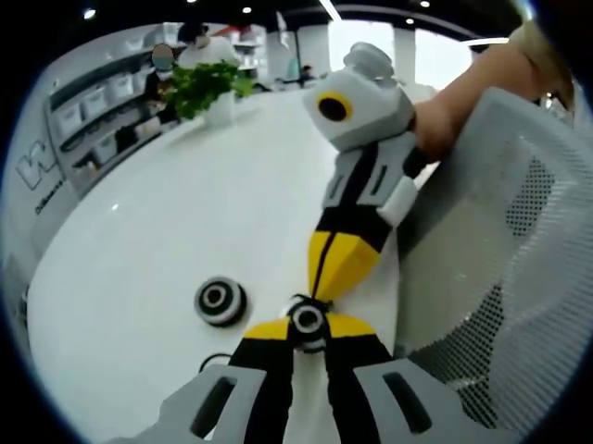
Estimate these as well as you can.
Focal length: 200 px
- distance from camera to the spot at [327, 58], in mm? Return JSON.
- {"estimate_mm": 3250}
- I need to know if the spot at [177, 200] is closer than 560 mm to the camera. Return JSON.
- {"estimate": true}
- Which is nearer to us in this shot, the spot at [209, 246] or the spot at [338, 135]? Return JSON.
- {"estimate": "spot at [338, 135]"}
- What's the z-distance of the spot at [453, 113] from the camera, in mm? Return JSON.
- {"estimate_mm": 130}
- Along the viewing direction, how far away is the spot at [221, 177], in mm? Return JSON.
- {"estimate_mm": 320}
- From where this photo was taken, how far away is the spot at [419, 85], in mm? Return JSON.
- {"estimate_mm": 3181}
